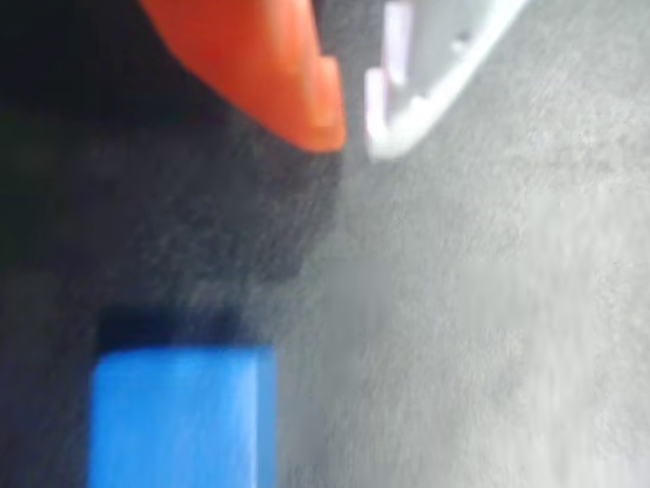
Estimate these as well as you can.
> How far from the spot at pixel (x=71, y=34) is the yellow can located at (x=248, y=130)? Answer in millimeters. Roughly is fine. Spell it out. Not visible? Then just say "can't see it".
can't see it
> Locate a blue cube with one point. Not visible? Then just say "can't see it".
(x=182, y=418)
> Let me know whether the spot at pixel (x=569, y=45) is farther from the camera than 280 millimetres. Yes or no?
no
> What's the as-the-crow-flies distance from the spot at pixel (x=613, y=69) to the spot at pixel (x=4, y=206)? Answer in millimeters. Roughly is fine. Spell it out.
one hundred fifty-four millimetres
